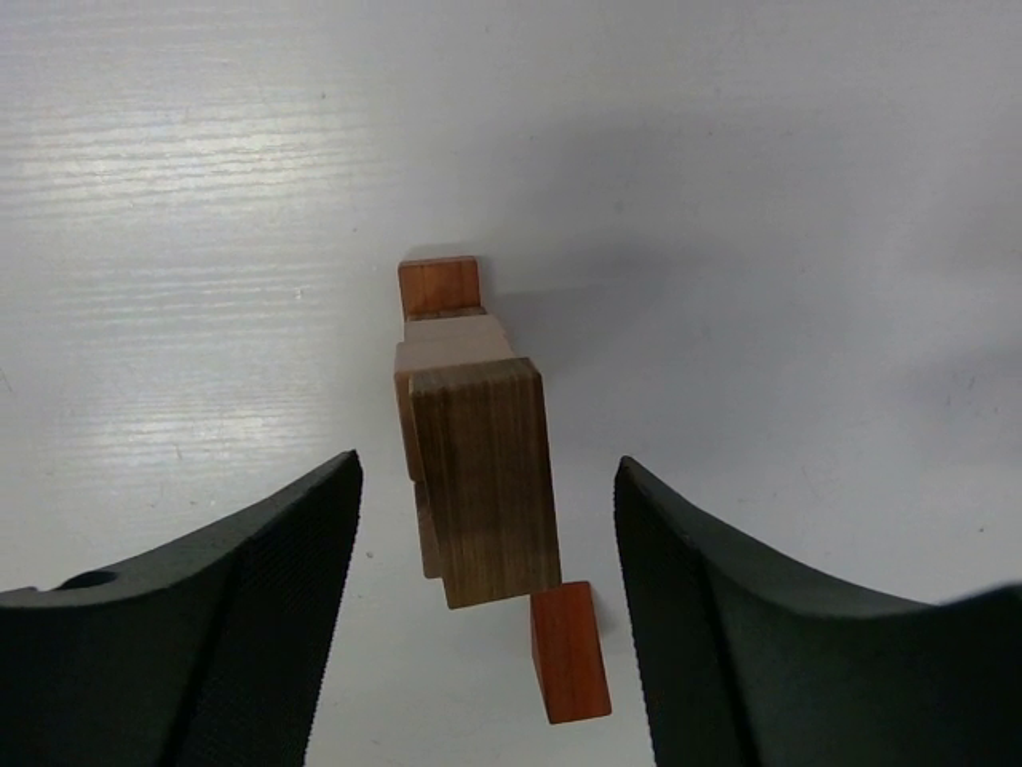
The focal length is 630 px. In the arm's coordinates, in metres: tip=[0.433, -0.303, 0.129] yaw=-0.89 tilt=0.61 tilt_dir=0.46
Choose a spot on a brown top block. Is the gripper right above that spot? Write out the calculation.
Brown top block: pixel (489, 478)
Where the gripper would land: (483, 461)
Offset right in the picture ≈ 0.001 m
Offset up in the picture ≈ -0.002 m
Picture right, in the arm's axes = (cos(yaw), sin(yaw)) = (cos(-0.89), sin(-0.89)) = (0.629, -0.777)
Picture up, in the arm's axes = (-sin(yaw), cos(yaw)) = (0.777, 0.629)
Move = offset right × picture right + offset up × picture up = 0.001 × (0.629, -0.777) + (-0.002) × (0.777, 0.629) = (-0.001, -0.002) m
New position = tip + move = (0.433, -0.303) + (-0.001, -0.002) = (0.432, -0.305) m
Length of the move = √((-0.001)² + (-0.002)²) = 0.002 m
Lined up (within 0.02 m)? 0.002 < 0.02, so yes
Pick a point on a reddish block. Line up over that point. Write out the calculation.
Reddish block: pixel (569, 652)
Where the gripper would land: (483, 461)
Offset right in the picture ≈ 0.051 m
Offset up in the picture ≈ -0.140 m
Picture right, in the arm's axes = (cos(yaw), sin(yaw)) = (cos(-0.89), sin(-0.89)) = (0.629, -0.777)
Picture up, in the arm's axes = (-sin(yaw), cos(yaw)) = (0.777, 0.629)
Move = offset right × picture right + offset up × picture up = 0.051 × (0.629, -0.777) + (-0.140) × (0.777, 0.629) = (-0.077, -0.128) m
New position = tip + move = (0.433, -0.303) + (-0.077, -0.128) = (0.356, -0.431) m
Length of the move = √((-0.077)² + (-0.128)²) = 0.149 m
Lined up before moving (within 0.02 m)? 0.149 ≥ 0.02, so no
